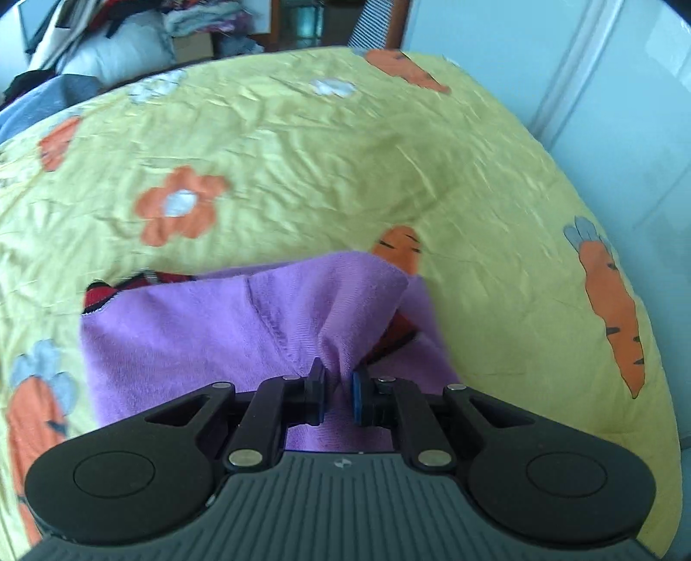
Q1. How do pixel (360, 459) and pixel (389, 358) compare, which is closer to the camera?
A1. pixel (360, 459)

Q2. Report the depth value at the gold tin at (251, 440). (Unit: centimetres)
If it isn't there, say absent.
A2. absent

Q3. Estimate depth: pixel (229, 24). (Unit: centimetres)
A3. 127.4 centimeters

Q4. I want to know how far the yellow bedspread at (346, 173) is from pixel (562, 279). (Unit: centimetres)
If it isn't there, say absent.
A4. 24.6 centimeters

